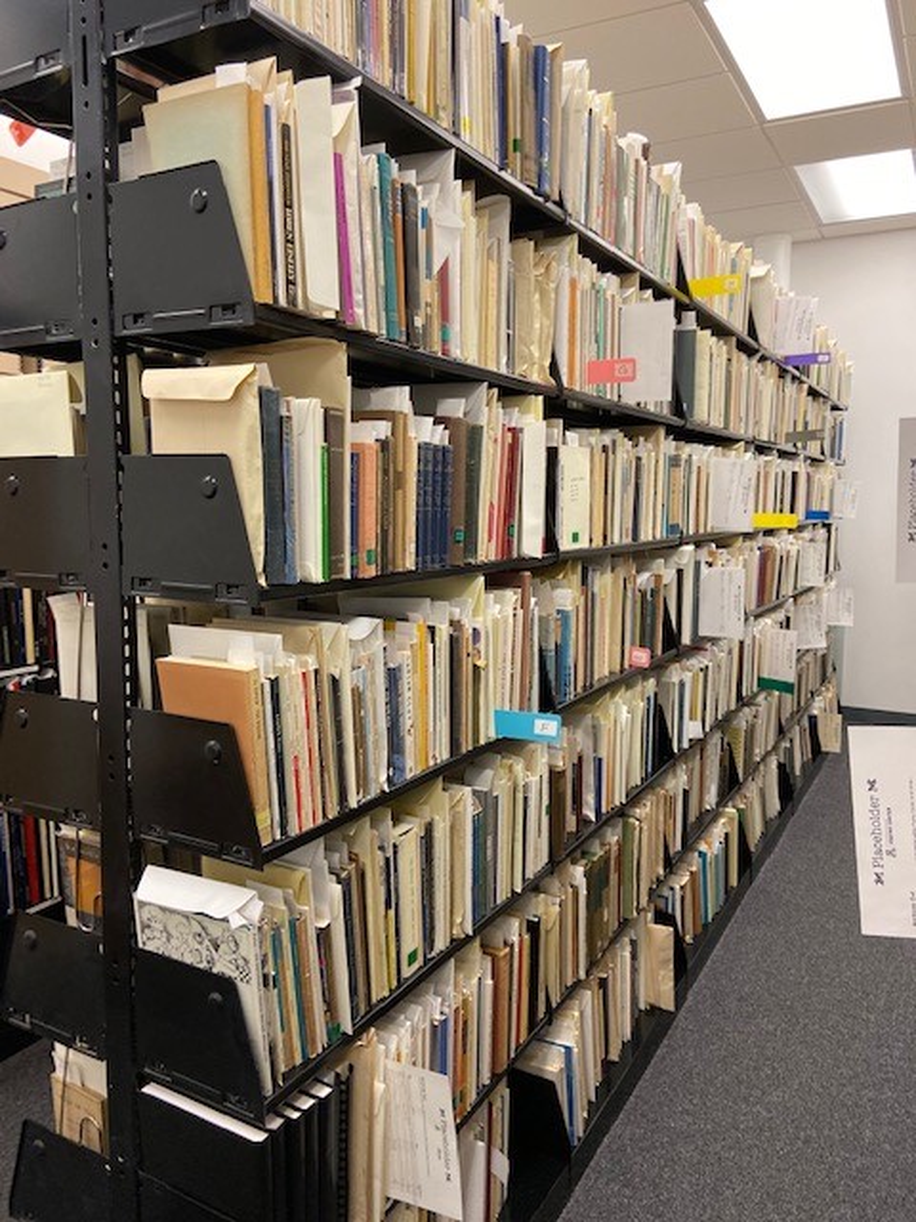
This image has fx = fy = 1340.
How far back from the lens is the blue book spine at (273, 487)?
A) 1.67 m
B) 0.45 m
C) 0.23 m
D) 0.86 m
A

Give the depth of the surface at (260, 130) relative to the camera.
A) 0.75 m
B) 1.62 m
B

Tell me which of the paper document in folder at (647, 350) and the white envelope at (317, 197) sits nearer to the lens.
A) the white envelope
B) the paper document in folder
A

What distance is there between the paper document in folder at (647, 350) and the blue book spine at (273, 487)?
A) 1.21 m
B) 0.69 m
A

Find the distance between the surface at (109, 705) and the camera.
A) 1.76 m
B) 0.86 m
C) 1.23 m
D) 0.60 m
A

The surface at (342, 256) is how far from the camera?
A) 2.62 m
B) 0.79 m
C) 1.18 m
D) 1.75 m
D

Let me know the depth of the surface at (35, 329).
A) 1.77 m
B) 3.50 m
A

